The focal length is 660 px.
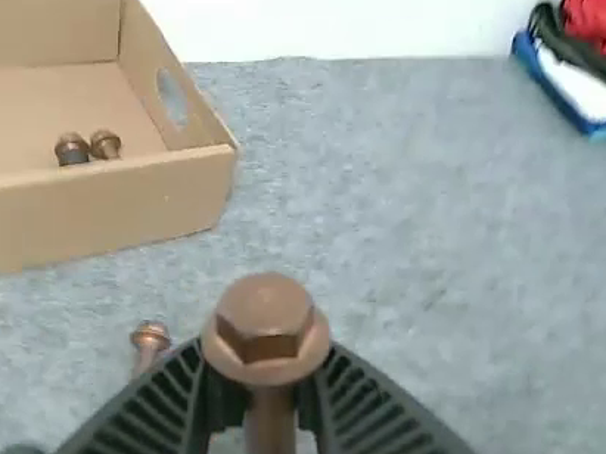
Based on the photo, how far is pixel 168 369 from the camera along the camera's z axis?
112mm

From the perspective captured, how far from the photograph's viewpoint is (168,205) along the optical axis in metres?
0.375

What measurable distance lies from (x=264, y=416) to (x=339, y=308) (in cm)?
28.7

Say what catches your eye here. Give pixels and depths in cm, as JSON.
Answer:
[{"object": "bolt", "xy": [260, 329], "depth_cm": 10.5}]

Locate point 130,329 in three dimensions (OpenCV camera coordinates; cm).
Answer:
(-9.1, 5.4, 35.2)

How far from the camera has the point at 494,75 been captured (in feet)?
2.186

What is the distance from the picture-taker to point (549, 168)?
572 mm

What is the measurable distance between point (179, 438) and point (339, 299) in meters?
0.311

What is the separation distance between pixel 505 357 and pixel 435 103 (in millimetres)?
265

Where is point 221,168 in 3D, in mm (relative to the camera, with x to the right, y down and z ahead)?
(-45, -33, 372)

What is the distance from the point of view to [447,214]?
19.35 inches

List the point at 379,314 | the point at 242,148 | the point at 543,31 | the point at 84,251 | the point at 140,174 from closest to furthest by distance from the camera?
the point at 140,174 < the point at 84,251 < the point at 379,314 < the point at 242,148 < the point at 543,31

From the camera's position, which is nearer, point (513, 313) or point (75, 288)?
point (75, 288)

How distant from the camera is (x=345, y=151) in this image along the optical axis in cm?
51.1

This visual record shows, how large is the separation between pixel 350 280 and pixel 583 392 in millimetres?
158

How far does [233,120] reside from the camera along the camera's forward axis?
1.643ft

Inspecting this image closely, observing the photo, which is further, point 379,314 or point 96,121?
point 96,121

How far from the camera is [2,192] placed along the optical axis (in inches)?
12.22
